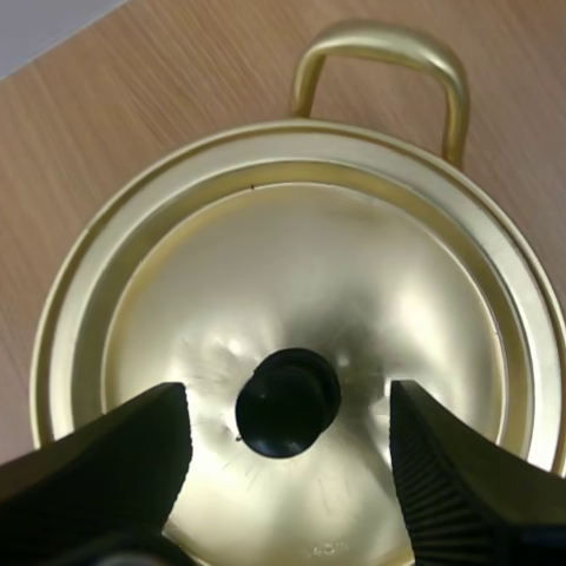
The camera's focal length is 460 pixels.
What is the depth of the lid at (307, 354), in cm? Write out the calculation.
Physical span ≈ 13.3 cm
Opposite edges: (186, 147), (400, 513)
Apparent span = √((400 - 186)² + (513 - 147)²) = 424 px
Distance = focal length · physical span / apparent span = 460 · 13.3 / 424 = 14.4 cm
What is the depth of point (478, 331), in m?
0.142
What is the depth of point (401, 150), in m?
0.139
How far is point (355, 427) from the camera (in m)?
0.141
